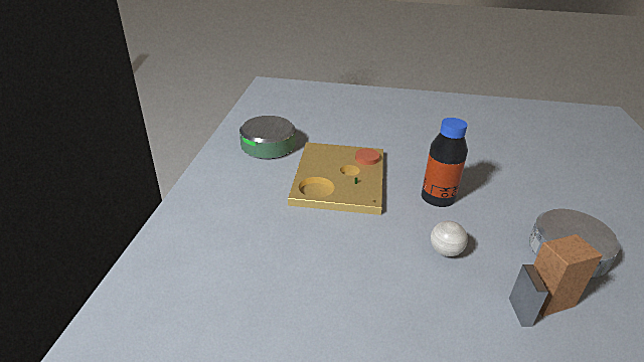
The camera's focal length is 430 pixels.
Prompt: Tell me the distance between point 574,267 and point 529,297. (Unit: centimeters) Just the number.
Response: 5

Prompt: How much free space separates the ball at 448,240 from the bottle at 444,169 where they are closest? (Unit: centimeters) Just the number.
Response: 6

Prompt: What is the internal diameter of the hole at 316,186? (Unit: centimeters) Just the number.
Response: 5

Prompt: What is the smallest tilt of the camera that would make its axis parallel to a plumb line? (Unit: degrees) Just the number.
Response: 55

